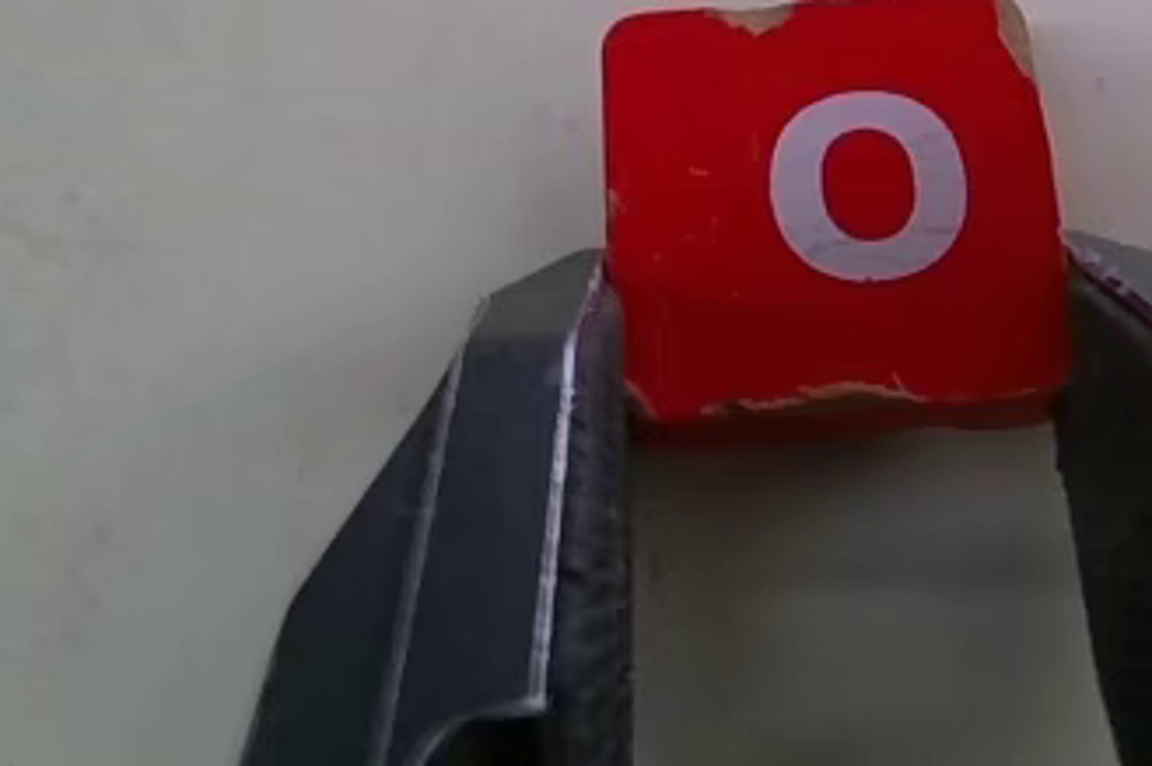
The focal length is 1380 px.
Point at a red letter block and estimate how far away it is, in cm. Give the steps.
Location: (835, 232)
Opposite edges: (605, 225), (1056, 200)
Size in the image = √((1056 - 605)² + (225 - 200)²) = 452 px
True size ≈ 3.1 cm
Distance from the camera = focal length × true size / size in the image = 1380 × 3.1 / 452 = 9.5 cm
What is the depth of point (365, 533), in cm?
6.9
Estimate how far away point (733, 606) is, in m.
0.101
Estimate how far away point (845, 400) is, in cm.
9.2
